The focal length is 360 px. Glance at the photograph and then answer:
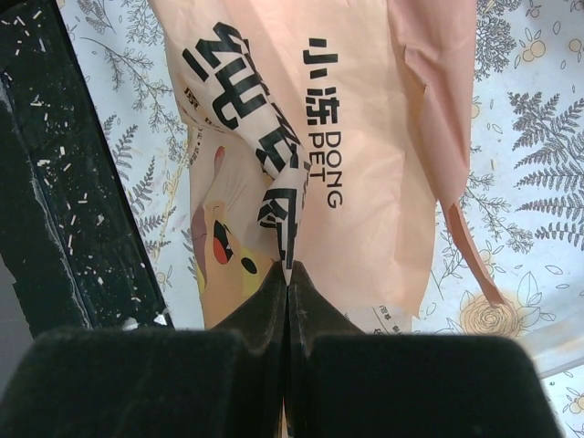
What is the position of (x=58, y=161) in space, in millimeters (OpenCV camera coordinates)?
(-194, -52, 295)

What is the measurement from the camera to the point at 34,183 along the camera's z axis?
293 millimetres

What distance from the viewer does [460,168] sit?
13.3 centimetres

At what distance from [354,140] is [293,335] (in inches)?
3.63

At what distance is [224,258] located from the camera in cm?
19.0

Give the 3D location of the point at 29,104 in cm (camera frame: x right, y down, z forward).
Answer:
(-21.8, -9.9, 29.5)

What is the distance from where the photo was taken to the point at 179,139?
0.919 feet

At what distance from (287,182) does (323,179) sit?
3.6 centimetres

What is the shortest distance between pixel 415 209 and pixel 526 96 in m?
0.17

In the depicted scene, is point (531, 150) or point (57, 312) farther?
point (57, 312)

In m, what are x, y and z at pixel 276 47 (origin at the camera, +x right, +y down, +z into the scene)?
(-0.006, -0.067, 0.137)

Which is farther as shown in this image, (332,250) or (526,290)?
(526,290)

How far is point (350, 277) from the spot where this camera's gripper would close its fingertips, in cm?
2.9

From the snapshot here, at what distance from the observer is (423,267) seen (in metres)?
0.16

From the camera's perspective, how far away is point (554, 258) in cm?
25.5

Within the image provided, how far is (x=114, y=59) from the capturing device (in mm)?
282

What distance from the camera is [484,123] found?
25.5 cm

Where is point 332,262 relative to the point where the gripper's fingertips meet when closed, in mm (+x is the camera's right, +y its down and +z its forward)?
(19, -2, 7)

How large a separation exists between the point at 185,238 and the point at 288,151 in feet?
0.63

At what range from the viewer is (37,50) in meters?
0.29

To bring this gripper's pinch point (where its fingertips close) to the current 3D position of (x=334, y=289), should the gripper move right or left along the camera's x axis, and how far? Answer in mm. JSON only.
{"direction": "right", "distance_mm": 20}

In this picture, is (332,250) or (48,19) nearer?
(332,250)

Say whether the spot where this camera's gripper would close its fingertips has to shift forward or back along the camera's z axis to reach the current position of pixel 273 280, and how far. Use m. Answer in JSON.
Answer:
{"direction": "back", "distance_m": 0.031}

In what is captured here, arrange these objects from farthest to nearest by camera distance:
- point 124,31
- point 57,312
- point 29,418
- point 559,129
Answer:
point 57,312, point 124,31, point 559,129, point 29,418

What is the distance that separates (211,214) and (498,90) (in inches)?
8.62

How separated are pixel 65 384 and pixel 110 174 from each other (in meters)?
0.30

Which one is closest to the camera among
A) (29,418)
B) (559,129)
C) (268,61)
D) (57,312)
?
(29,418)
